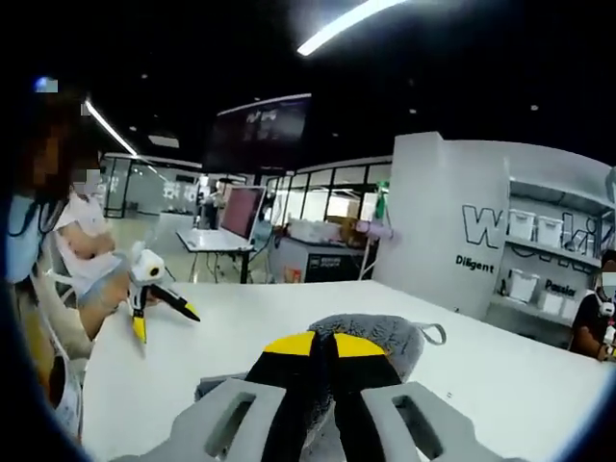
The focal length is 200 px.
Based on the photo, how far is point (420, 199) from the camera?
2.448 metres

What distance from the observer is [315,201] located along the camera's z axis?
5144 mm

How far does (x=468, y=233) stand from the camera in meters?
1.998

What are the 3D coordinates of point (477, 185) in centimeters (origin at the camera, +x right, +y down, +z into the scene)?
(196.2, -68.4, 189.8)

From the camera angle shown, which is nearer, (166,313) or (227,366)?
(227,366)

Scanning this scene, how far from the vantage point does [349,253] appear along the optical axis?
265.3cm

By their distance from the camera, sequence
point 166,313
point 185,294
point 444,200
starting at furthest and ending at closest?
1. point 444,200
2. point 185,294
3. point 166,313

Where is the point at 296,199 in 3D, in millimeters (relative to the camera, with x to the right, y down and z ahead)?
(-647, -1165, 5738)

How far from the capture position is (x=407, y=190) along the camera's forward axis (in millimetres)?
2571

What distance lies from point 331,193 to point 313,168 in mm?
1158

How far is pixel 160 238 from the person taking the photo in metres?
2.837

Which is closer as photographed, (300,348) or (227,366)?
(300,348)

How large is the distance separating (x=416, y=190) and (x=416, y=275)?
114.7cm

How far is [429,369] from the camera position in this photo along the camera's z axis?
35.2cm

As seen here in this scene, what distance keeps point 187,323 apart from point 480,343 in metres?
0.862

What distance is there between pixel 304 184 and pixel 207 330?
5.477 meters

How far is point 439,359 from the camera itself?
38.8cm
